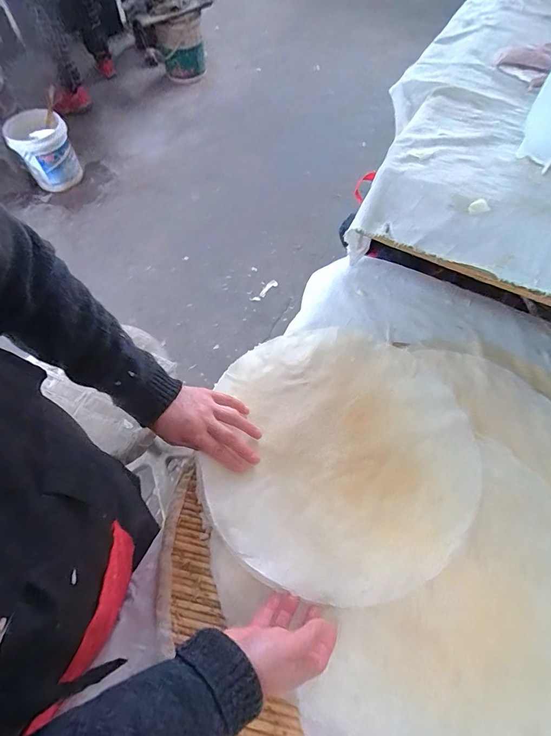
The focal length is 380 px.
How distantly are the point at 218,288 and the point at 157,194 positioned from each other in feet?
2.846

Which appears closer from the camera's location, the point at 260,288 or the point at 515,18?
the point at 515,18

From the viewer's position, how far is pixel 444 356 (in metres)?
0.574

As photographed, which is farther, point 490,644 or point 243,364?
point 243,364

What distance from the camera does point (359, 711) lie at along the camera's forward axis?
38.1 centimetres

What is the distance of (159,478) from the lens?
1.131 m

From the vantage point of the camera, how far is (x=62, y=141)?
1.880m

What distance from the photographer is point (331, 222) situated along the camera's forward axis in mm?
1798

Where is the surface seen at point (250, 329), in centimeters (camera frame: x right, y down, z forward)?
(-9.8, -15.2, 151.0)

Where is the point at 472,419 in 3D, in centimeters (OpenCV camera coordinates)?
(26.9, 7.0, 51.6)

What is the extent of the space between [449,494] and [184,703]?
356 millimetres

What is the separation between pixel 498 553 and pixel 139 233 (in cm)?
196.5

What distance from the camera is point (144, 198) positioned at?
81.63 inches

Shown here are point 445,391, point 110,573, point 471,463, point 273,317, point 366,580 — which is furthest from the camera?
point 273,317

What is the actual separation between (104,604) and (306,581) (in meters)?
0.211

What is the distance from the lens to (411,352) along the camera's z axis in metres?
0.580

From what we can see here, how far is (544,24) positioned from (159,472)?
4.665 ft

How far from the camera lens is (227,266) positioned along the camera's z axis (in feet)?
5.662

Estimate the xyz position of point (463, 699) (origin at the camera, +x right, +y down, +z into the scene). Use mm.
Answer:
(190, 335, 383)

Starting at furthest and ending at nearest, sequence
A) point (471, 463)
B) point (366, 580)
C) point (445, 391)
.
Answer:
point (445, 391) > point (471, 463) > point (366, 580)

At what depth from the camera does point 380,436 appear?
20.10 inches

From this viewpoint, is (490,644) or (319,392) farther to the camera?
(319,392)

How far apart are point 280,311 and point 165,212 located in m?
0.976
